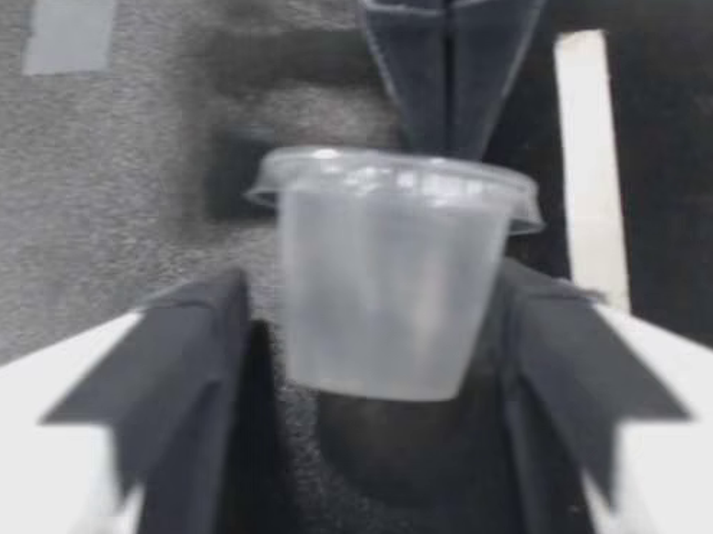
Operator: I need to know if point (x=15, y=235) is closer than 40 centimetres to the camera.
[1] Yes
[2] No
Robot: [1] Yes
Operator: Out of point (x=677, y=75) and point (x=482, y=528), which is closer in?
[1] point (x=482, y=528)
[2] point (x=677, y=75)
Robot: [1] point (x=482, y=528)
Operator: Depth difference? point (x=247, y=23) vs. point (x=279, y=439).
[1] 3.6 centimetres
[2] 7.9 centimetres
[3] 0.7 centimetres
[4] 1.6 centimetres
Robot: [1] 3.6 centimetres
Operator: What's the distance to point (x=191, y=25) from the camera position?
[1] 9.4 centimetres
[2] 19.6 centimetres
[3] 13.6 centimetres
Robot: [2] 19.6 centimetres
